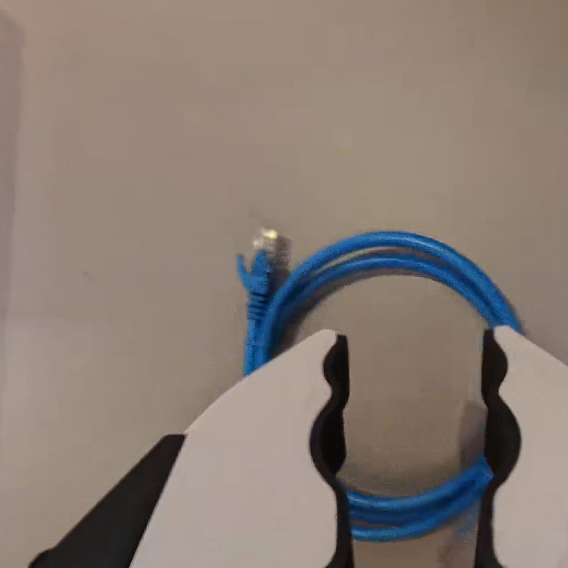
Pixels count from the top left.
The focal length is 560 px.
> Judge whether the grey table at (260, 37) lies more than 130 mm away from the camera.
yes
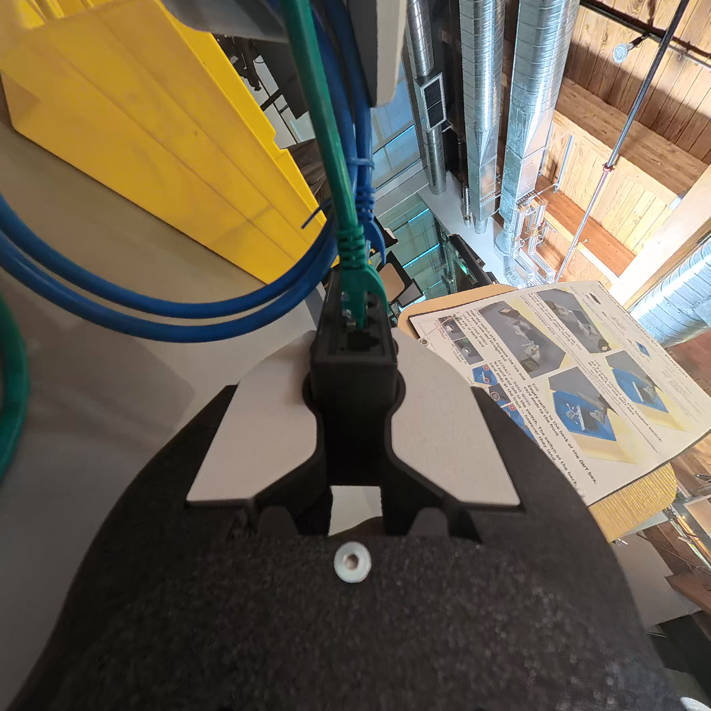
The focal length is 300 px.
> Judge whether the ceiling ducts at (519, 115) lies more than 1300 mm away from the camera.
yes
